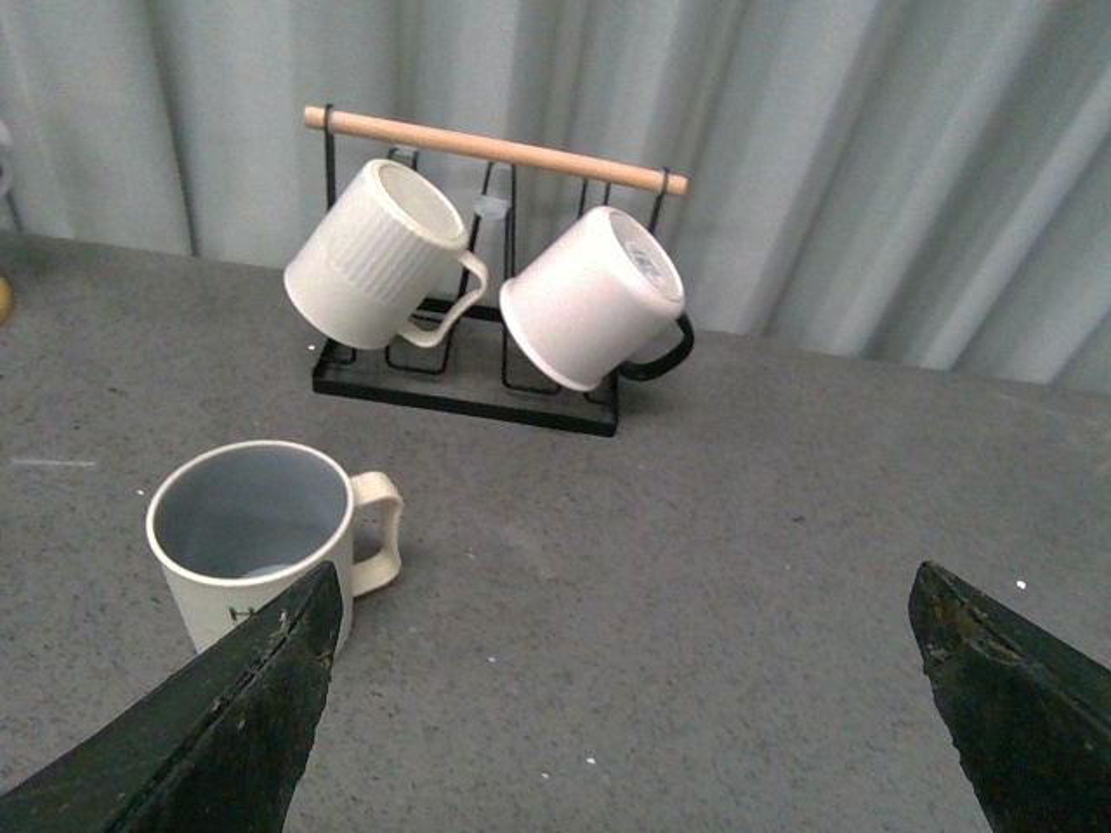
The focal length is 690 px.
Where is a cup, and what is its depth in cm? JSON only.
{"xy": [391, 235], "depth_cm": 40.3}
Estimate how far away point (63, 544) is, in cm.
37.3
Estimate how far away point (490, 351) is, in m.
0.572
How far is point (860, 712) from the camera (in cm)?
37.9
